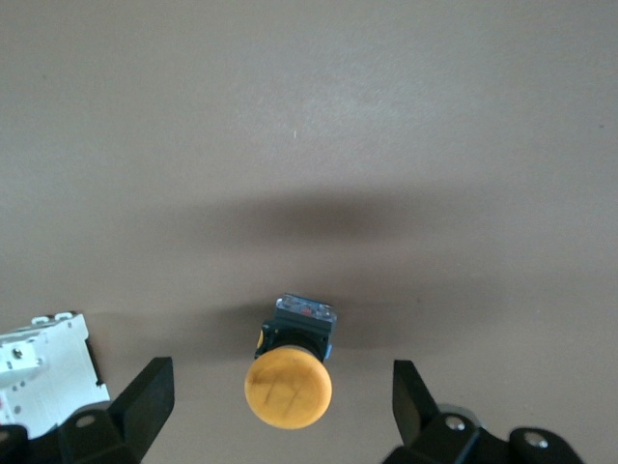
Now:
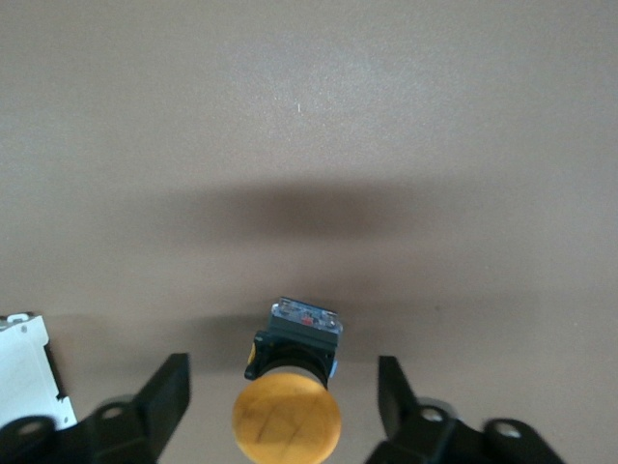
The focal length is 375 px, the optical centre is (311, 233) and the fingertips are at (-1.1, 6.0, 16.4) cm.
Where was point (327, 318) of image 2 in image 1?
[324, 310]
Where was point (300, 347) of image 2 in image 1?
[300, 332]
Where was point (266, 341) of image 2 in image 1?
[271, 328]
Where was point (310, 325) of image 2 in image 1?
[309, 315]
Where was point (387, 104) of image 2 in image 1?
[368, 130]
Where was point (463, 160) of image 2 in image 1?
[433, 174]
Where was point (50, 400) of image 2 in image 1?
[91, 386]
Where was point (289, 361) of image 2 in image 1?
[290, 341]
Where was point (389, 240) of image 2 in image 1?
[375, 242]
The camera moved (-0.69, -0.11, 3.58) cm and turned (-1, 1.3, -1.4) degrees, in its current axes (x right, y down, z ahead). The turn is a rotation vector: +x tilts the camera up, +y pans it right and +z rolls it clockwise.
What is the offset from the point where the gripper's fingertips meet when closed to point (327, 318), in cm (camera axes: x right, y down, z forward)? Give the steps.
Same point in image 1: (324, 310)
Lens distortion: small
With the camera's turn undone = (324, 310) rotated by (1, -1.3, 1.4) degrees = (314, 303)
Disparity in y = 303 − 318 = -15 px
Pixels from centre = 303 − 233 = 70 px
Depth = (focal length × move down − pixels from centre × move ahead) ÷ disparity = (375 × (-0.11) − 70 × 3.58) ÷ (-15) = (-41.25 − 250.6) ÷ (-15) = -291.85 ÷ (-15) = 19.5 cm
Right of the camera = (x − centre x) × depth ÷ focal length = (327 − 311) × 19.5 ÷ 375 = 0.8 cm
Down from the camera = (y − centre y) × depth ÷ focal length = (318 − 233) × 19.5 ÷ 375 = 4.4 cm
From the fingertips = (right, down, depth) − fingertips = (0.8, 4.4, 19.5) − (-1.1, 6.0, 16.4) = (1.9, -1.6, 3.1) cm
If I closed now, would that point be between the fingertips? no
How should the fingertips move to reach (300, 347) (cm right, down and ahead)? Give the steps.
Same point in image 1: (300, 332)
Lens distortion: small
With the camera's turn undone = (300, 332) rotated by (1, -1.3, 1.4) degrees = (289, 325)
Disparity in y = 325 − 347 = -22 px
Pixels from centre = 325 − 233 = 92 px
Depth = (focal length × move down − pixels from centre × move ahead) ÷ disparity = (375 × (-0.11) − 92 × 3.58) ÷ (-22) = (-41.25 − 329.36) ÷ (-22) = -370.61 ÷ (-22) = 16.8 cm
Right of the camera = (x − centre x) × depth ÷ focal length = (300 − 311) × 16.8 ÷ 375 = -0.5 cm
Down from the camera = (y − centre y) × depth ÷ focal length = (347 − 233) × 16.8 ÷ 375 = 5.1 cm
From the fingertips = (right, down, depth) − fingertips = (-0.5, 5.1, 16.8) − (-1.1, 6.0, 16.4) = (0.6, -0.9, 0.4) cm
If I closed now, would that point be between the fingertips? maybe
